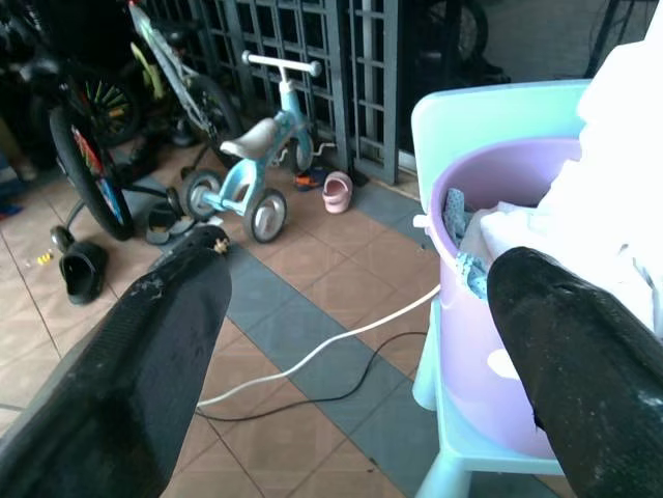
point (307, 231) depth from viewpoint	134.2 cm
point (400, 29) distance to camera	115.8 cm
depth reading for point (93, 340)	6.2 cm
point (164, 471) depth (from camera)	7.0 cm
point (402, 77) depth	129.3 cm
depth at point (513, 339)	8.9 cm
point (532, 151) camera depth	53.2 cm
